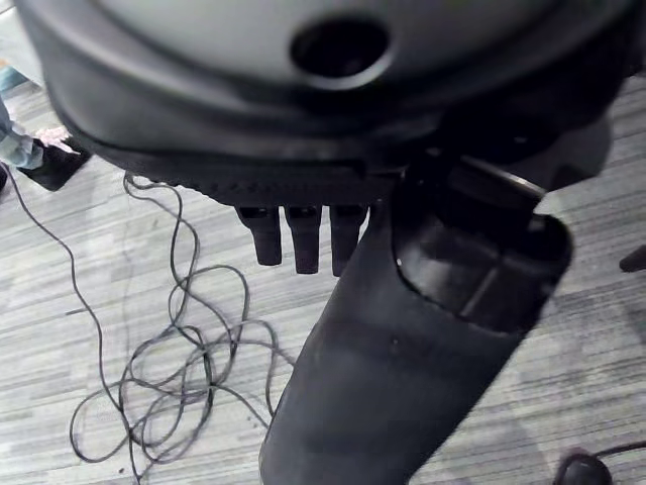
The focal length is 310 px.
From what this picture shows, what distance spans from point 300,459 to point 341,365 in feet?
0.153

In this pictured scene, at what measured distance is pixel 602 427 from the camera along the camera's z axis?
46.5 cm

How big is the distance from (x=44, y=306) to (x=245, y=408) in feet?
1.963

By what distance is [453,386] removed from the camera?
0.074 metres

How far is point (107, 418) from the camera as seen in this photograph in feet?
2.026

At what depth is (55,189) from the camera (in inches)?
35.20

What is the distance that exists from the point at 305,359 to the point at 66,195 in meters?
1.095

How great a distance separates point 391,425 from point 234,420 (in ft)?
1.872

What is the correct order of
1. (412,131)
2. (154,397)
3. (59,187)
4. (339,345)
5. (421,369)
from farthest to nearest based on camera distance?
(59,187)
(154,397)
(339,345)
(421,369)
(412,131)

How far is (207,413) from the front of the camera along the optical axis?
58.6 centimetres

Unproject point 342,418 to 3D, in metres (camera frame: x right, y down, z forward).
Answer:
(0.002, 0.060, 0.112)

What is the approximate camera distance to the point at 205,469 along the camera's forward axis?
1.809 feet

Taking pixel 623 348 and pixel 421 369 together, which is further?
pixel 623 348

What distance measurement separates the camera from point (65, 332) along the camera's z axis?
2.325 feet

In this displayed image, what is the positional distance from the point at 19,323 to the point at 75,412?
0.306 metres

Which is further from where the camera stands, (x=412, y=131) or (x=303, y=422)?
(x=303, y=422)

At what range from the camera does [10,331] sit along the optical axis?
73.9 cm

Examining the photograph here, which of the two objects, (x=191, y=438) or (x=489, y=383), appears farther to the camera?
(x=191, y=438)

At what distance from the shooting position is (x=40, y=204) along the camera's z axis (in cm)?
88.0

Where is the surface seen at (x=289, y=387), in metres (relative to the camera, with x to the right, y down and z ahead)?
(-0.020, 0.055, 0.127)

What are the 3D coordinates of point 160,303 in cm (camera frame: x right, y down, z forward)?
(-39.9, 11.1, 68.8)

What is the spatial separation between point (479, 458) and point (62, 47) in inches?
24.31

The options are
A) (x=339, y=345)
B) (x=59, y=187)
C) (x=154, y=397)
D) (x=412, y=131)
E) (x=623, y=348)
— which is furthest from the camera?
(x=59, y=187)
